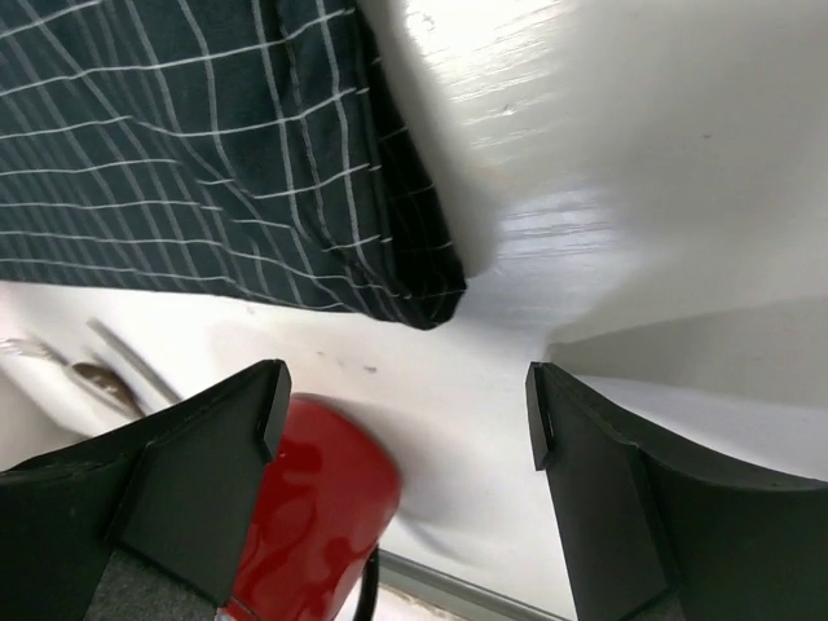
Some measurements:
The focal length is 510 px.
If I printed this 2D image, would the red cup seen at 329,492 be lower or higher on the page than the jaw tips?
In the 2D image, the red cup seen at 329,492 appears lower than the jaw tips.
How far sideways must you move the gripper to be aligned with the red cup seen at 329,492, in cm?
Maybe 3.5 centimeters to the left.
